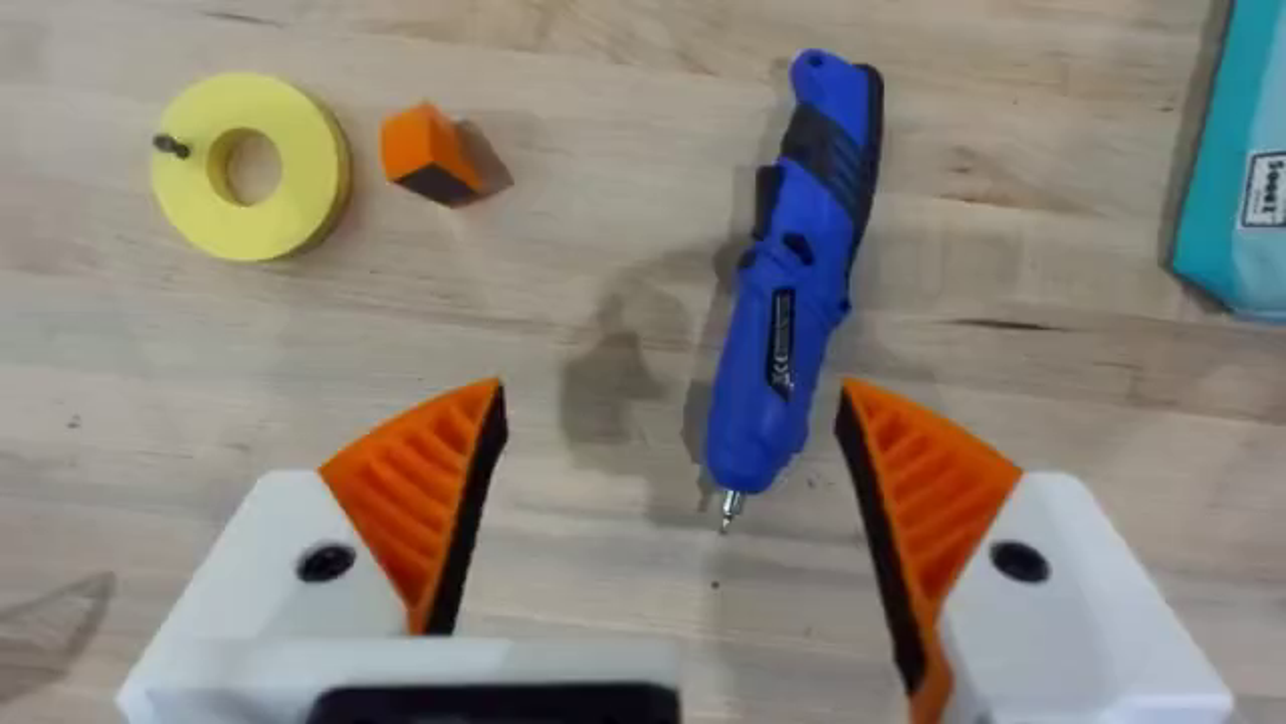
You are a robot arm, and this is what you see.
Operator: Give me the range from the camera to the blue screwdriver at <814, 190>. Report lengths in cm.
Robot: 32.9 cm
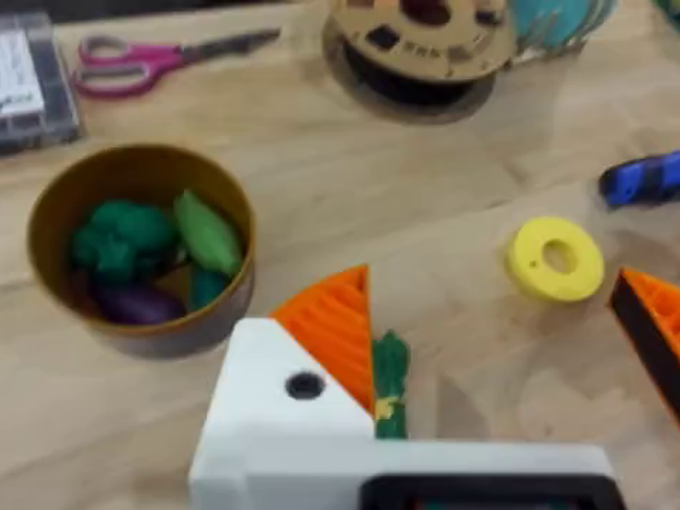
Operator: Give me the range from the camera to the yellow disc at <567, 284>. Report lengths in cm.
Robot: 47.5 cm
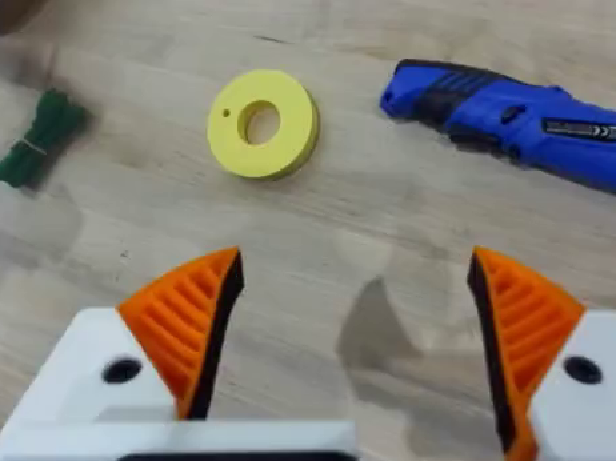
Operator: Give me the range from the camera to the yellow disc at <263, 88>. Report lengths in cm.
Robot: 38.7 cm
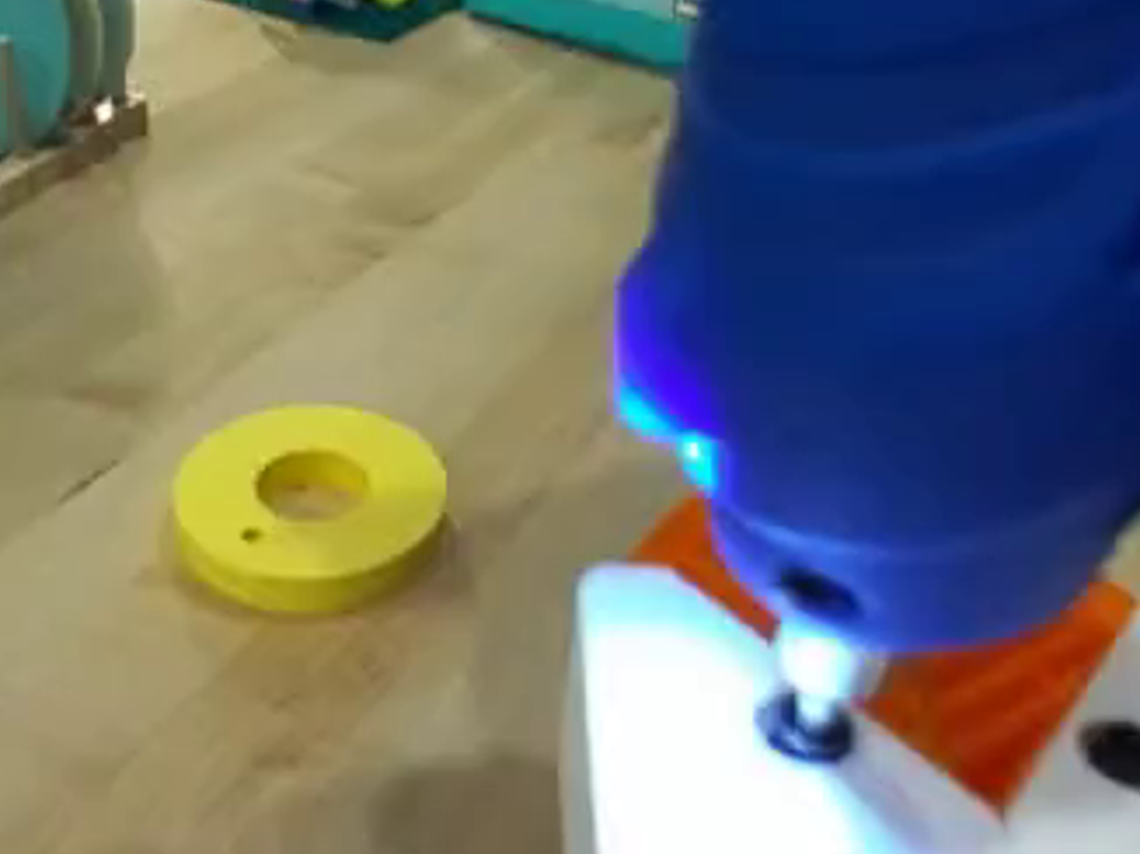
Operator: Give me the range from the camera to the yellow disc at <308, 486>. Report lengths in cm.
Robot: 43.2 cm
